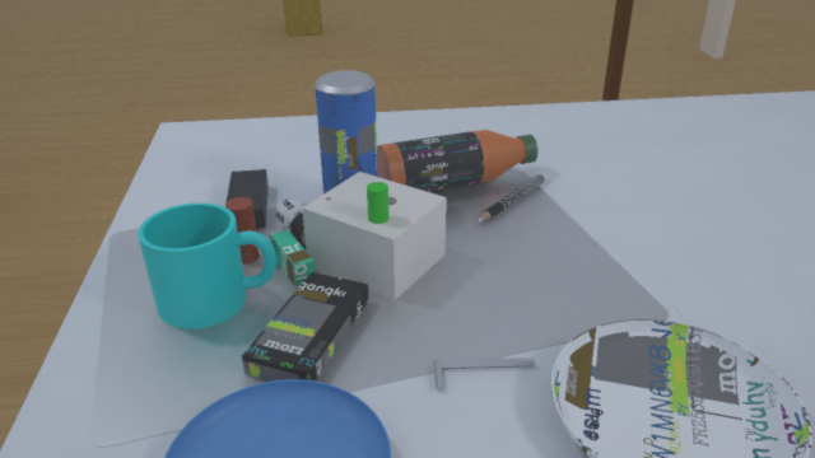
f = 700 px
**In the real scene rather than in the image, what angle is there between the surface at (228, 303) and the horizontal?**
89°.

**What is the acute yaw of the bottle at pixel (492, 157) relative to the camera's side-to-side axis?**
19°.

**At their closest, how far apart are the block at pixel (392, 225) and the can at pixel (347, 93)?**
0.6 cm.

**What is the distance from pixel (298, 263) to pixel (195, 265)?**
8.8 cm.

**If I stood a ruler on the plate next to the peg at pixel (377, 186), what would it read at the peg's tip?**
2.9 cm.

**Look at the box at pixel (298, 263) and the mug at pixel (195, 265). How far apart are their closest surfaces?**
1.7 cm.

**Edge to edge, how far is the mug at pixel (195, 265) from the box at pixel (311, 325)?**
2.2 cm.

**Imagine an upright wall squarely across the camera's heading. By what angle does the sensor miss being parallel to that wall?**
31°.

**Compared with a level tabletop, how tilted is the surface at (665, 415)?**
0°.

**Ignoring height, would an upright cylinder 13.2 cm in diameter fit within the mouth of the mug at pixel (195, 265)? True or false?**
False.

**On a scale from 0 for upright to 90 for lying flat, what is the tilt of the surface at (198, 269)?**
0°.

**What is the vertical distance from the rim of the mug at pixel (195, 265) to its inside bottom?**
6.9 cm.

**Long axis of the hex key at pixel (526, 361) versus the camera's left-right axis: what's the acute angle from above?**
1°.

